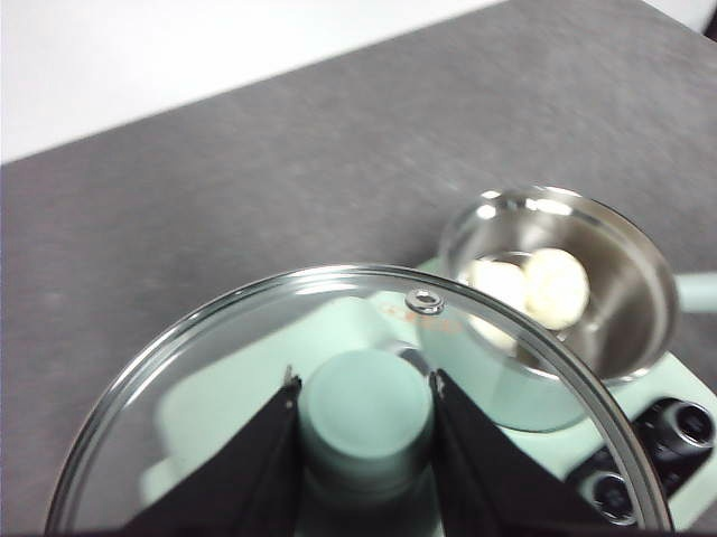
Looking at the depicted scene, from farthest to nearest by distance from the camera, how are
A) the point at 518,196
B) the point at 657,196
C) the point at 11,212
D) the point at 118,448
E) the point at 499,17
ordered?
the point at 499,17 → the point at 657,196 → the point at 11,212 → the point at 518,196 → the point at 118,448

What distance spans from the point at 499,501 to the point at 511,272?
11.28 inches

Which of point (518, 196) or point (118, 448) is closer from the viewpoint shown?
point (118, 448)

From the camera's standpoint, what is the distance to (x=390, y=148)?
1.963 feet

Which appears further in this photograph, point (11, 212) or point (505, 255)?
point (11, 212)

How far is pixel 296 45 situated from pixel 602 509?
1.971 ft

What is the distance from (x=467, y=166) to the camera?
590 millimetres

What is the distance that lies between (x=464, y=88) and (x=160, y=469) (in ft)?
2.07

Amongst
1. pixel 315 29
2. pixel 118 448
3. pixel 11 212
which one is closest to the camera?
pixel 118 448

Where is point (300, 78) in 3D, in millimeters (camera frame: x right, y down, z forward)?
(-86, -248, 665)

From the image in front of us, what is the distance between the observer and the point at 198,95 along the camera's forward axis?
0.62 m

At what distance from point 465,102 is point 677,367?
407 millimetres

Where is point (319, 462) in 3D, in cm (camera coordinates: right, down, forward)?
(-0.9, 3.8, 10.0)

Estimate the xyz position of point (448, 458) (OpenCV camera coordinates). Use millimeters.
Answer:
(17, 38, 103)

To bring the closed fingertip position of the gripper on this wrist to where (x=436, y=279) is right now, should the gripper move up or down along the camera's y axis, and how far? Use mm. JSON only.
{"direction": "up", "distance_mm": 23}

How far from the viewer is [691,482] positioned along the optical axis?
0.34 metres

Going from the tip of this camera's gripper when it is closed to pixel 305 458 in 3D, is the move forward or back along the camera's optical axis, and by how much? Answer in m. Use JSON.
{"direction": "back", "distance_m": 0.025}

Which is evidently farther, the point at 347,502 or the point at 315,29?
the point at 315,29

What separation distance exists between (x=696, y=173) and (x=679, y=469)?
0.40 metres

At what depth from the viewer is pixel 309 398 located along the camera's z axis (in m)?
0.10

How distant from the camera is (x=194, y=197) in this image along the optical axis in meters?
0.54

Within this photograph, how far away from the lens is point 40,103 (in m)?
0.52

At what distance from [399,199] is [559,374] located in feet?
1.33

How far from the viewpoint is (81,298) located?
459 mm

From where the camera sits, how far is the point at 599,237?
38.7 centimetres

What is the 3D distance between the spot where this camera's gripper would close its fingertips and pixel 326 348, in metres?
0.04

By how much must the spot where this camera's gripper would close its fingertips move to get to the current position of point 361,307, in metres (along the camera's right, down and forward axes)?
(-0.002, -0.013, 0.048)
